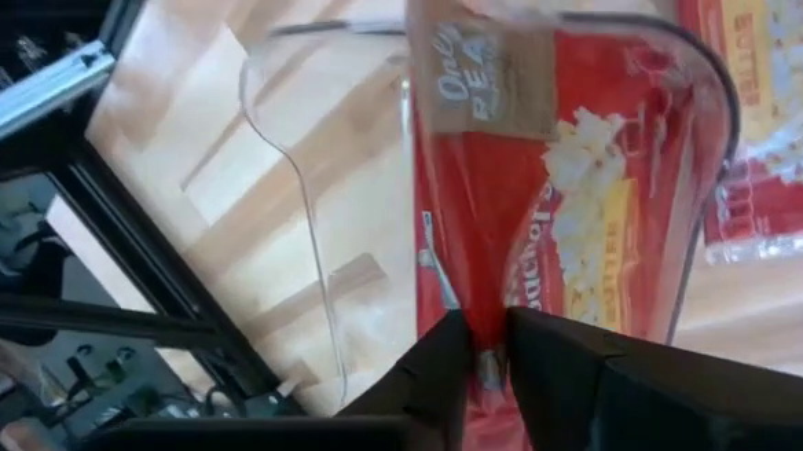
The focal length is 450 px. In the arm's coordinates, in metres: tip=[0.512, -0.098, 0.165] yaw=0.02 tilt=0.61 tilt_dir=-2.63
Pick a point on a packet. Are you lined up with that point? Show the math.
Packet: pixel (792, 206)
Going straight down, the gripper lands at: (625, 143)
Gap right in the picture ≈ 0.071 m
Gap up in the picture ≈ -0.012 m
Picture right, in the arm's axes = (cos(yaw), sin(yaw)) = (cos(0.02), sin(0.02)) = (1.000, 0.020)
Picture up, in the arm's axes = (-sin(yaw), cos(yaw)) = (-0.020, 1.000)
Move = gap right · picture right + gap up · picture up = 0.071 · (1.000, 0.020) + (-0.012) · (-0.020, 1.000) = (0.071, -0.011) m
New position = tip + move = (0.512, -0.098) + (0.071, -0.011) = (0.583, -0.109) m
Distance to move = √(0.071² + (-0.011)²) = 0.072 m
Lined up (within 0.02 m)? 0.072 ≥ 0.02, so no
